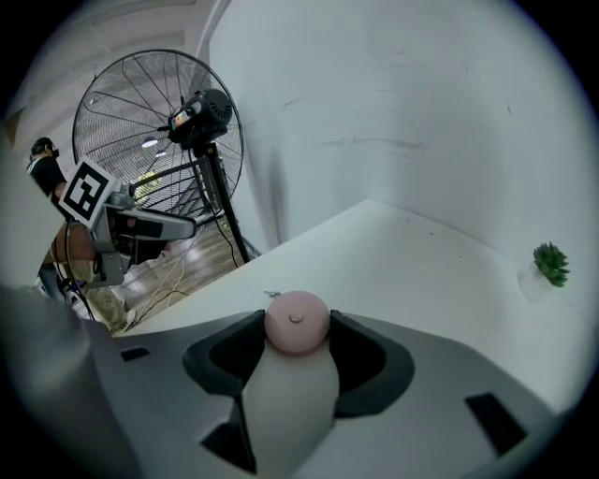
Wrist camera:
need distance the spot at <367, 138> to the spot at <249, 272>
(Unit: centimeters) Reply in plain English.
The segment joining the spot at <367, 138> and the spot at <249, 272> has a length of 35.2 cm.
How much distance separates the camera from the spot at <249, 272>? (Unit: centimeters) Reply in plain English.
Relative to the camera, the spot at <249, 272> sits at a depth of 16.0 cm.
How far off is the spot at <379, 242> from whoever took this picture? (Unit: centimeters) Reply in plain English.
The camera depth at the spot at <379, 242> is 18.6 cm.
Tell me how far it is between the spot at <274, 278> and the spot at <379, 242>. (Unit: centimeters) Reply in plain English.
Between the spot at <274, 278> and the spot at <379, 242>, the distance is 15.1 cm.
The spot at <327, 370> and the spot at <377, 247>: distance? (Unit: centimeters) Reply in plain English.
The spot at <377, 247> lies at a distance from the spot at <327, 370> of about 15.7 cm.
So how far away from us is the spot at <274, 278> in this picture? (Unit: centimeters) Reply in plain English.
The z-distance from the camera to the spot at <274, 278> is 15.1 cm.
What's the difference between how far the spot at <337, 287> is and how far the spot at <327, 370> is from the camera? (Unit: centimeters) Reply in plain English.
Along the optical axis, the spot at <337, 287> is offset behind the spot at <327, 370> by 5.8 cm.
